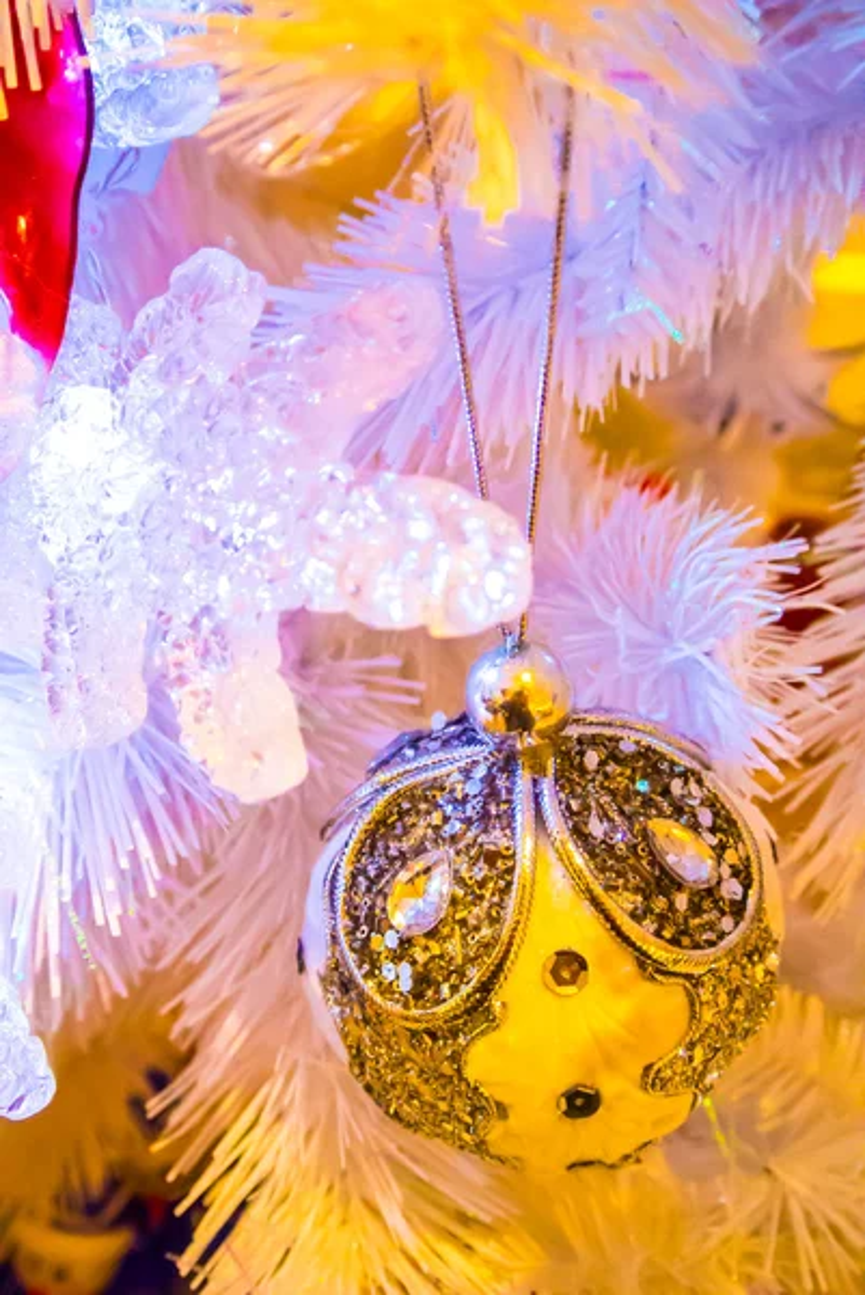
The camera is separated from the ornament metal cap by twelve inches.
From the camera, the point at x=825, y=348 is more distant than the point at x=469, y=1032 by five inches.
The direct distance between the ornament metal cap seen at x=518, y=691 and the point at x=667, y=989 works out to two inches.
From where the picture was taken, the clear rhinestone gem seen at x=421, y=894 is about twelve inches away.
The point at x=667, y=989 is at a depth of twelve inches.
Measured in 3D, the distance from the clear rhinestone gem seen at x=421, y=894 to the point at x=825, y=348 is seven inches.
